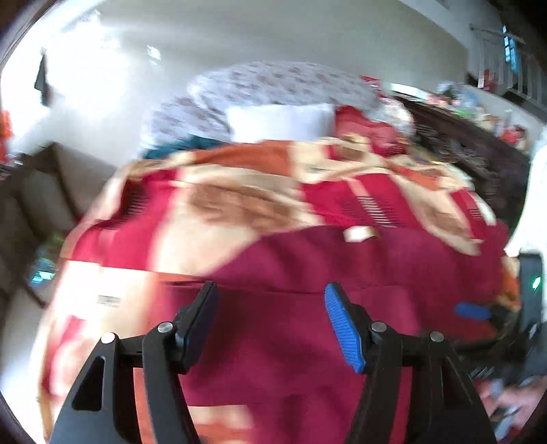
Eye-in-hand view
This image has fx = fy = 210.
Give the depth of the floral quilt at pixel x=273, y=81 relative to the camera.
The floral quilt at pixel x=273, y=81 sits about 72.4 centimeters away.

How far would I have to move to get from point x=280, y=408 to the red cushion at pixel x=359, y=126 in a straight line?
roughly 97.5 centimeters

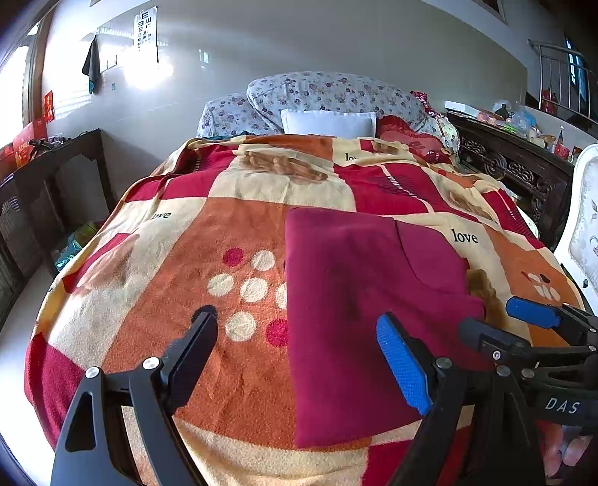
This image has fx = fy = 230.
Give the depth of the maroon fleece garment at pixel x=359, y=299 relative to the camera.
The maroon fleece garment at pixel x=359, y=299 sits about 18.6 centimeters away.

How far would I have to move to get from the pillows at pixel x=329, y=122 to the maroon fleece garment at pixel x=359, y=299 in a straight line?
roughly 85.3 centimeters

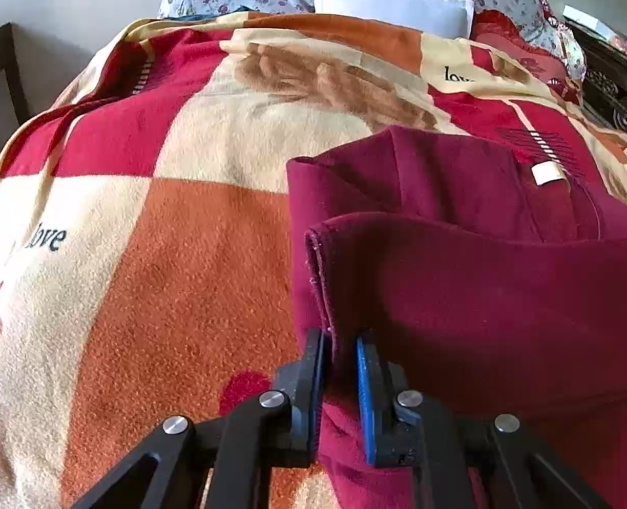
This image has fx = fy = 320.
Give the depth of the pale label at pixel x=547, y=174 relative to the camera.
The pale label at pixel x=547, y=174 sits about 19.7 centimeters away.

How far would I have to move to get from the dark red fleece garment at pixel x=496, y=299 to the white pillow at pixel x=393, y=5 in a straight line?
roughly 70.6 centimeters

